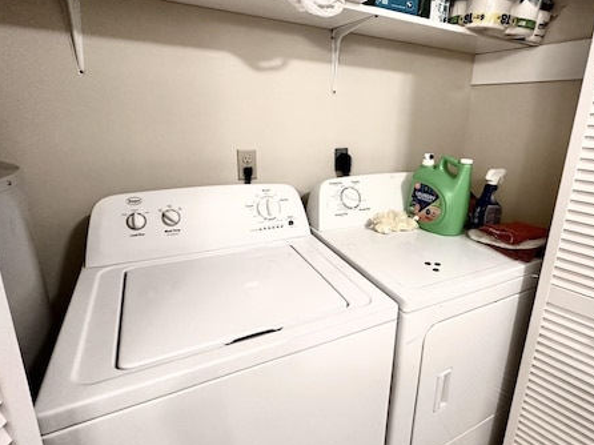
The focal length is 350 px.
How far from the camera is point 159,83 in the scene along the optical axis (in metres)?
1.32

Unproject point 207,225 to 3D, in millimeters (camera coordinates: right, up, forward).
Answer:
(-308, -8, 1321)

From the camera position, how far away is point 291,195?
57.3 inches

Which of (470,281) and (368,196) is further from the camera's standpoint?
(368,196)

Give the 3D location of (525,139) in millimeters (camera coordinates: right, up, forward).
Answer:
(1133, 412, 1570)

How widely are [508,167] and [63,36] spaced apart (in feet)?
6.28

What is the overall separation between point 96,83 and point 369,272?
1101mm

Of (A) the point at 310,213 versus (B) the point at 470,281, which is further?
(A) the point at 310,213

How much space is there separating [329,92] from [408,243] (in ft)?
2.50

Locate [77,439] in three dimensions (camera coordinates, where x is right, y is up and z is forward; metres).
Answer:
(-0.39, -0.39, 0.72)

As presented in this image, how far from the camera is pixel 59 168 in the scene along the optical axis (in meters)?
1.31

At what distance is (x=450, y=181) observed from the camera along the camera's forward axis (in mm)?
1435

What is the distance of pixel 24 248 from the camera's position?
3.85 feet

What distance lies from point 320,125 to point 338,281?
805 mm

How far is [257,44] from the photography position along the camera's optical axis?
140 centimetres

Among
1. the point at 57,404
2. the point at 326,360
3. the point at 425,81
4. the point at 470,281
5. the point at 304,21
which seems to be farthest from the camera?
the point at 425,81

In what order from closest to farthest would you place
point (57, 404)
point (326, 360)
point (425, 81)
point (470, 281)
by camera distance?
point (57, 404)
point (326, 360)
point (470, 281)
point (425, 81)

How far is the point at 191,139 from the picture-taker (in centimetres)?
142

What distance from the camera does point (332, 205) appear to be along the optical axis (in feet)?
4.89

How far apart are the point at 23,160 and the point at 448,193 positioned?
1520 millimetres

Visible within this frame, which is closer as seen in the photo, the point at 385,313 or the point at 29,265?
the point at 385,313

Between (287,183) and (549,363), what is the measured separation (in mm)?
1240

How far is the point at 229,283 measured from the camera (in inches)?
43.5
